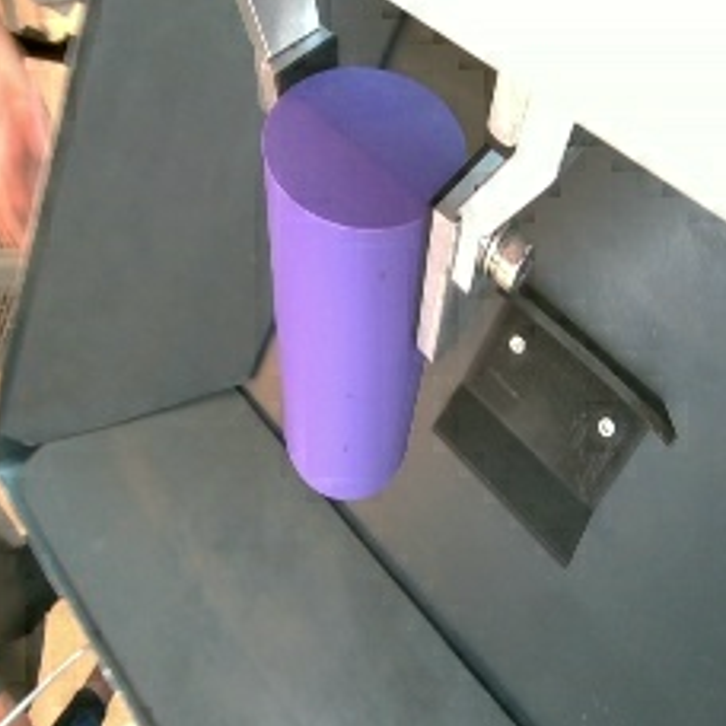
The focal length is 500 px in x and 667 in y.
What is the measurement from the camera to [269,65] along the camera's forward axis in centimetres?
12.6

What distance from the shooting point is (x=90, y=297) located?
1.428 ft

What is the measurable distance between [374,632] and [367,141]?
0.381 meters

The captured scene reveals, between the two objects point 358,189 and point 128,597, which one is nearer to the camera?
point 358,189

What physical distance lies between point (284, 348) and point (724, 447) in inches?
13.07

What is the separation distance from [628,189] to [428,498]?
0.237 m

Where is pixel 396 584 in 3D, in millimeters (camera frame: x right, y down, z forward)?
(30, 149, 448)

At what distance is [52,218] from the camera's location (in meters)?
0.400

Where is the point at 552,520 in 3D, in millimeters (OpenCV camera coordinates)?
(138, 86, 366)

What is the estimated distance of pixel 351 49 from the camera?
1.294 ft

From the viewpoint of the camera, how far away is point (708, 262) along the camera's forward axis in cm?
33.1

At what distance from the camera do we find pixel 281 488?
1.556 feet

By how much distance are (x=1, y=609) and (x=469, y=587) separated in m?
1.062

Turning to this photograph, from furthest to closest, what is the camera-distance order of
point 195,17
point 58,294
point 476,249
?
point 58,294
point 195,17
point 476,249

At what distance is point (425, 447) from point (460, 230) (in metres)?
0.338

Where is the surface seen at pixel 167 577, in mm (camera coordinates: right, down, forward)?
(-176, 145, 442)

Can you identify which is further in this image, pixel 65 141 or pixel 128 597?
pixel 128 597

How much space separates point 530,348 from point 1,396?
0.471 meters

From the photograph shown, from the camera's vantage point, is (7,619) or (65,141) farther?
(7,619)

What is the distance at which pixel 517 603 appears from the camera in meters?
0.411

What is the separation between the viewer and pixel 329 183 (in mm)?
110

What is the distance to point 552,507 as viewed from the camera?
1.213 ft

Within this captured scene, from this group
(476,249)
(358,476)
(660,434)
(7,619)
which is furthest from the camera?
(7,619)
